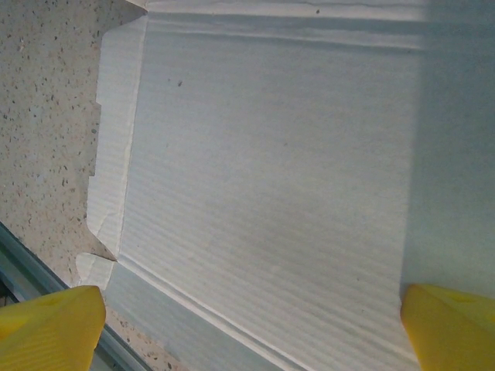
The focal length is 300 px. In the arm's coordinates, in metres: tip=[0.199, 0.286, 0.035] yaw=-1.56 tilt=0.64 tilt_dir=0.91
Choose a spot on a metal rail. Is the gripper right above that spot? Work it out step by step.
Metal rail: at (23, 270)
Where the gripper would land: (288, 274)
Gap right in the image ≈ -0.227 m
Gap up in the image ≈ -0.040 m
Image right, in the arm's axes = (cos(yaw), sin(yaw)) = (cos(-1.56), sin(-1.56)) = (0.011, -1.000)
Image up, in the arm's axes = (-sin(yaw), cos(yaw)) = (1.000, 0.011)
Move = gap right × image right + gap up × image up = -0.227 × (0.011, -1.000) + (-0.040) × (1.000, 0.011) = (-0.042, 0.227) m
Goal = tip + move = (0.199, 0.286) + (-0.042, 0.227) = (0.157, 0.513) m
Length of the move = √((-0.042)² + 0.227²) = 0.231 m
Lined up (within 0.02 m)? 0.231 ≥ 0.02, so no
